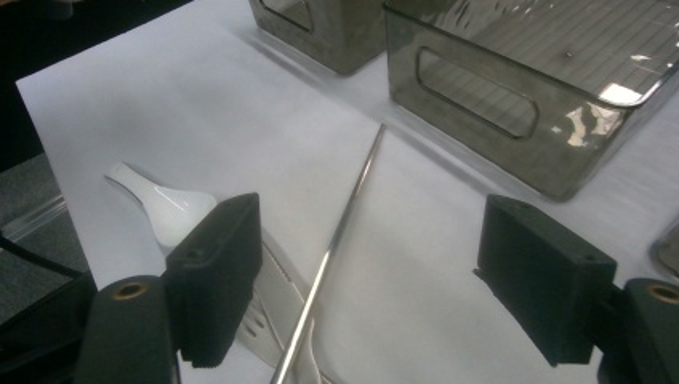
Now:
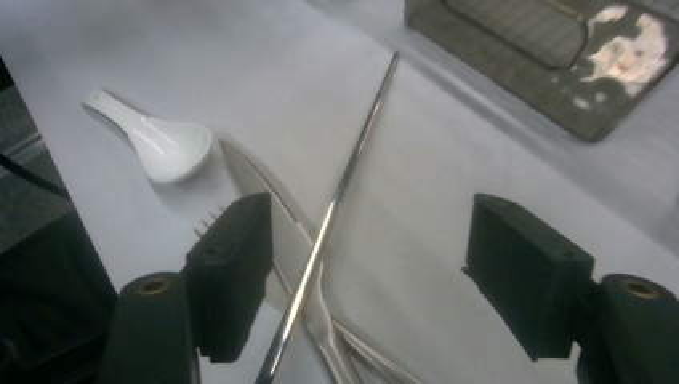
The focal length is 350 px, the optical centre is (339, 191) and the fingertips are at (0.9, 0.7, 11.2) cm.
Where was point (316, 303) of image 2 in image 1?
[306, 359]
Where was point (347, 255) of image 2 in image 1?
[338, 312]
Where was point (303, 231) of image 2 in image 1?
[296, 290]
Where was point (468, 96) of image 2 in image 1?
[447, 162]
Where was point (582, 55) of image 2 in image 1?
[538, 127]
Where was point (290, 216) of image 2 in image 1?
[285, 276]
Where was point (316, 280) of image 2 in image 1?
[306, 337]
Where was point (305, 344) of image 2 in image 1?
out of view
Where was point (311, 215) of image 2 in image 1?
[304, 274]
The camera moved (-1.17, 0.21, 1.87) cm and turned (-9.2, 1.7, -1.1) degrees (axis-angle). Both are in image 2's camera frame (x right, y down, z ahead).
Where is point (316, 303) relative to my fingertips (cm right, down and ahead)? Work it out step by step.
Same point in image 1: (306, 359)
Lens distortion: small
With the camera's turn undone = (306, 359) rotated by (9.2, -1.7, 1.1) degrees = (295, 294)
Parallax in x = 295 − 316 = -21 px
Pixels from centre = 295 − 339 = -44 px
Depth = (focal length × move right − pixels from centre × move ahead) ÷ parallax = (350 × (-1.17) − (-44) × 1.87) ÷ (-21) = (-409.5 − (-82.28)) ÷ (-21) = -327.22 ÷ (-21) = 15.6 cm
Right of the camera = (x − centre x) × depth ÷ focal length = (316 − 339) × 15.6 ÷ 350 = -1.0 cm
Down from the camera = (y − centre y) × depth ÷ focal length = (303 − 191) × 15.6 ÷ 350 = 5.0 cm
From the fingertips = (right, down, depth) − fingertips = (-1.0, 5.0, 15.6) − (0.9, 0.7, 11.2) = (-1.9, 4.3, 4.4) cm
Between the fingers? no
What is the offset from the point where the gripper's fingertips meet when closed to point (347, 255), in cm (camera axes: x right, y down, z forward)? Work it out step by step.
Same point in image 1: (338, 312)
Lens distortion: small
With the camera's turn undone = (338, 312) rotated by (9.2, -1.7, 1.1) degrees = (326, 252)
Parallax in x = 326 − 347 = -21 px
Pixels from centre = 326 − 339 = -13 px
Depth = (focal length × move right − pixels from centre × move ahead) ÷ parallax = (350 × (-1.17) − (-13) × 1.87) ÷ (-21) = (-409.5 − (-24.31)) ÷ (-21) = -385.19 ÷ (-21) = 18.3 cm
Right of the camera = (x − centre x) × depth ÷ focal length = (347 − 339) × 18.3 ÷ 350 = 0.4 cm
Down from the camera = (y − centre y) × depth ÷ focal length = (255 − 191) × 18.3 ÷ 350 = 3.3 cm
From the fingertips = (right, down, depth) − fingertips = (0.4, 3.3, 18.3) − (0.9, 0.7, 11.2) = (-0.5, 2.6, 7.1) cm
Between the fingers? no
